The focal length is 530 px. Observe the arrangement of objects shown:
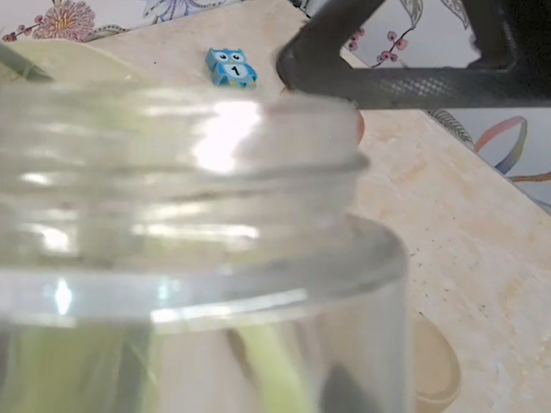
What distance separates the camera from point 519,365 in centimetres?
61.5

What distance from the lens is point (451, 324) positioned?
60.9 cm

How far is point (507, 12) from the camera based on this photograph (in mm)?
153

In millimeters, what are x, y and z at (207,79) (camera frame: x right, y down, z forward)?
(-86, -152, 686)

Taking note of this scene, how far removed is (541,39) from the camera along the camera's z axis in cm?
15.7

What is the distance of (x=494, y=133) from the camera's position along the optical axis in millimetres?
866

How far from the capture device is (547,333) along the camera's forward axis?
65.8 cm

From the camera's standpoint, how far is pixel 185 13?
0.75m

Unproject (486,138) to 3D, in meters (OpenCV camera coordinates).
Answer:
(0.278, -0.098, 0.874)

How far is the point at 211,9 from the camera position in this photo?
78.9cm

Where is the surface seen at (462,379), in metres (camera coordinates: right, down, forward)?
(0.149, 0.135, 0.576)

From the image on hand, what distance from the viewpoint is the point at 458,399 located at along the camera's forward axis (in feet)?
1.84
